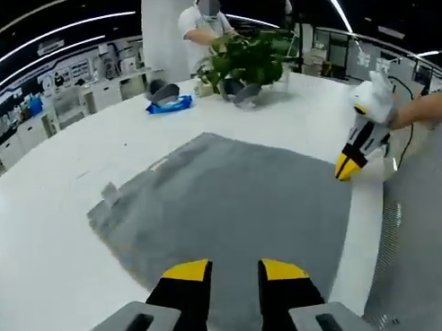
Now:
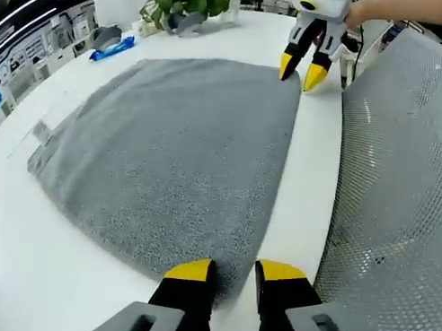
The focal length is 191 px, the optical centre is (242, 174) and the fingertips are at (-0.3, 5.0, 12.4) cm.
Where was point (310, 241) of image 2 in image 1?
[352, 307]
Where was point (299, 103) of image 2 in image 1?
[350, 203]
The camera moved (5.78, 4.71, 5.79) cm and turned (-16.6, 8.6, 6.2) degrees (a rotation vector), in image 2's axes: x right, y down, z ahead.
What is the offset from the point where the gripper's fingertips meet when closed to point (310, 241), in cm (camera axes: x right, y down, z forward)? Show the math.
Match in image 1: (352, 307)
Lens distortion: too large to triangulate
Estimated depth ~ 13.4 cm
Right of the camera ~ 5.2 cm
Down from the camera ~ 5.2 cm
From the fingertips = (right, down, depth) - fingertips = (5.2, 5.2, 13.4) - (-0.3, 5.0, 12.4) = (5.5, 0.2, 1.0) cm
Would the fingertips close on that exact spot? no
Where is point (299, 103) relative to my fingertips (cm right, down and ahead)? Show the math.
Match in image 1: (350, 203)
Lens distortion: too large to triangulate
Estimated depth ~ 24.4 cm
Right of the camera ~ 7.9 cm
Down from the camera ~ -9.8 cm
From the fingertips = (right, down, depth) - fingertips = (7.9, -9.8, 24.4) - (-0.3, 5.0, 12.4) = (8.2, -14.8, 12.0) cm
Would the fingertips close on that exact spot? no
